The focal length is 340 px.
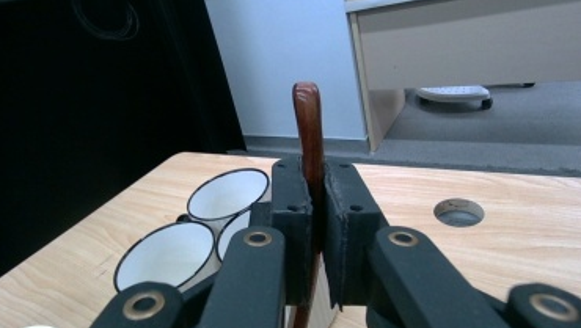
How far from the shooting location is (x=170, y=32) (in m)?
1.474

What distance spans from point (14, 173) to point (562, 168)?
1965mm

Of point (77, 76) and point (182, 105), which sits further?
point (182, 105)

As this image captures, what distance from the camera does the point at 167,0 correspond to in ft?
4.723

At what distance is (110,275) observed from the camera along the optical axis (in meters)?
0.423

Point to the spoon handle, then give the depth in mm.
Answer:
(310, 124), 91 mm

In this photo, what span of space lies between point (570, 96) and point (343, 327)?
1.953 m

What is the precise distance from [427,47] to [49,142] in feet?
4.872

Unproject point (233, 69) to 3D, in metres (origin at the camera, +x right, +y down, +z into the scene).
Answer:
(-0.310, -0.508, 1.830)

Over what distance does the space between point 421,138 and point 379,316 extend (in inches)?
67.79

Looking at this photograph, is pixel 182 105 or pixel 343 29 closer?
pixel 343 29

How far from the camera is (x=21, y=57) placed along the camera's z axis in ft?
3.788

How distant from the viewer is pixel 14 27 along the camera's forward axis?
3.720ft

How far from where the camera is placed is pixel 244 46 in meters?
1.718

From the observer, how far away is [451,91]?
1816 millimetres

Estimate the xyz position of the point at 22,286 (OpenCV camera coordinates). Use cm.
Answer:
(-35.9, 16.5, 44.5)

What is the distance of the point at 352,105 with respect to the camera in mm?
1613
